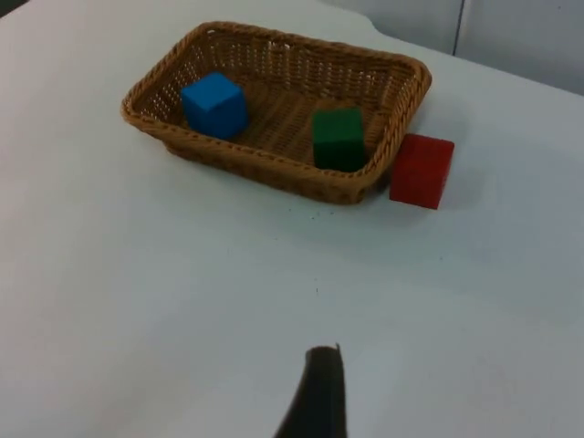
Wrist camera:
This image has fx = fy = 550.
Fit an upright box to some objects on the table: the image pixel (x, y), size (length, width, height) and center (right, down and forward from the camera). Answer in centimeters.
- red block: [421, 168]; [4.9, 4.8, 5.0]; [12.7, -4.3, 54.7] cm

